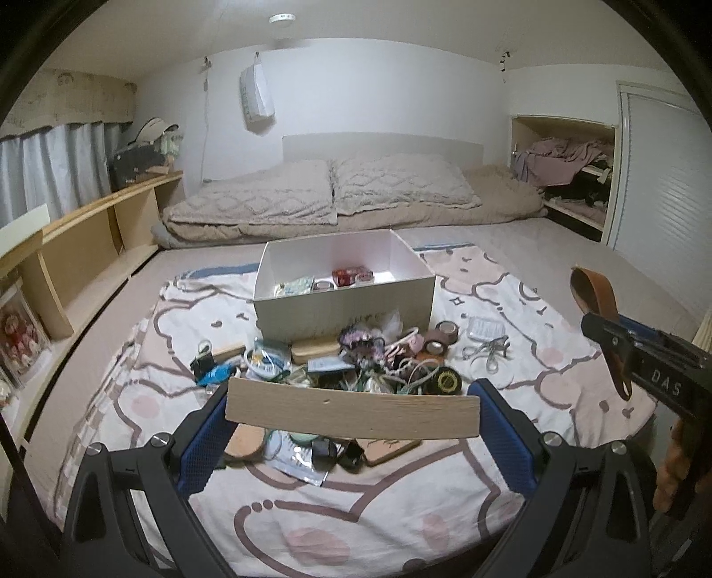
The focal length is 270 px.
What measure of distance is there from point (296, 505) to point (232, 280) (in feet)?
1.856

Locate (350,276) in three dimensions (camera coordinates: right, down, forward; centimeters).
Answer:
(-0.7, -6.5, 63.3)

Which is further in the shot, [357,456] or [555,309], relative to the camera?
[555,309]

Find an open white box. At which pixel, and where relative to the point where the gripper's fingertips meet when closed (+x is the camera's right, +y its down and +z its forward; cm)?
(342, 306), offset (-1.7, -3.2, 30.3)

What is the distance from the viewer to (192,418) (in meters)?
0.077

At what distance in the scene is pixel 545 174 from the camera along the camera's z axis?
1127 millimetres

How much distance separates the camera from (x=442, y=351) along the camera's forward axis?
16.74 inches

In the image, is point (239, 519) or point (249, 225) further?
point (249, 225)

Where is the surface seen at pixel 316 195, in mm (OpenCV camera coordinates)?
(-148, -439, 1030)

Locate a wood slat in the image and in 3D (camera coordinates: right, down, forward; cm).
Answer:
(351,411), at (-0.1, 3.7, 9.0)

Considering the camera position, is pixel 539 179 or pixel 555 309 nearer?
pixel 555 309

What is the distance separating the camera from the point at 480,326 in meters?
0.488

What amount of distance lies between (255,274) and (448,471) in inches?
24.77

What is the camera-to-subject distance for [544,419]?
0.290 metres

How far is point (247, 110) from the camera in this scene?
97.6 cm

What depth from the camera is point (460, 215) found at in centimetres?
108.7

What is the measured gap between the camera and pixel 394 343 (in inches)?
17.37

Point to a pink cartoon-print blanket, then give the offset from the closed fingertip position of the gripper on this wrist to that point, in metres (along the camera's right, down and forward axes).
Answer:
(534, 337), offset (0.353, 0.030, 0.317)

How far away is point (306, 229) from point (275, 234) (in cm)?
12.0

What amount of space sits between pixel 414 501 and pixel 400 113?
60.91 inches
